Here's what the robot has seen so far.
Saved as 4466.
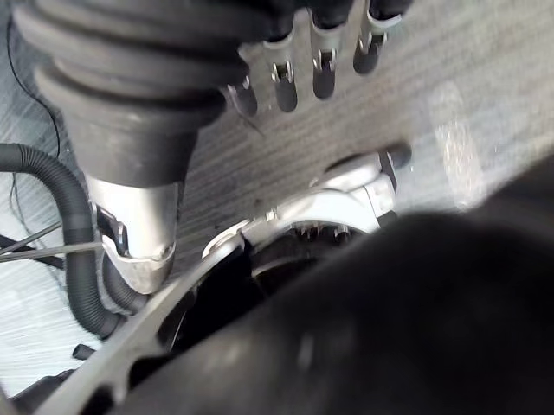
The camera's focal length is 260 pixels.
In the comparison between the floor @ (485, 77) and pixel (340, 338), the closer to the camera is pixel (340, 338).
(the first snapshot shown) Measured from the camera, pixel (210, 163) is 72 cm away.
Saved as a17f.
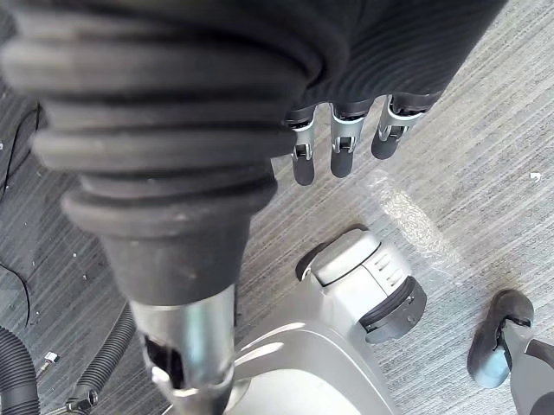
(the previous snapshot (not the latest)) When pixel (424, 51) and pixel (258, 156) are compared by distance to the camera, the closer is pixel (424, 51).
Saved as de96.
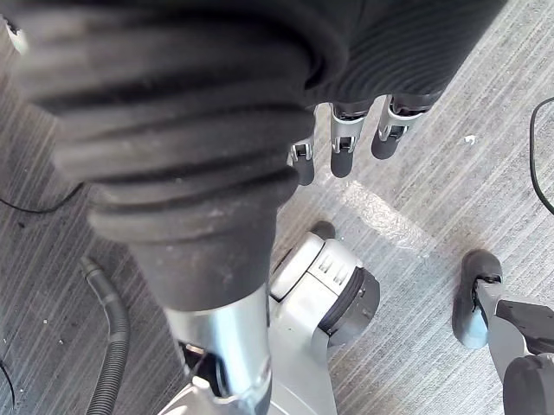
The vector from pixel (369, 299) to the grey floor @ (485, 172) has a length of 46 cm.
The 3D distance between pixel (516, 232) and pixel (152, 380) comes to 92 cm.
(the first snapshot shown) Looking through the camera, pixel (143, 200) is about 10 cm away.
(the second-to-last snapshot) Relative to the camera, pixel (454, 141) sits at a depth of 52 cm.
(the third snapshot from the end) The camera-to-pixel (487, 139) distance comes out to 49 cm.
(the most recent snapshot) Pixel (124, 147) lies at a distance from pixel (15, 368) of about 119 cm.
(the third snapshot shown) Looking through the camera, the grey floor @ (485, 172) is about 52 cm away.
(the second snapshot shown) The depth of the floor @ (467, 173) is 52 cm.
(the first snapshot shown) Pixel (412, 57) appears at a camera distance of 51 cm.
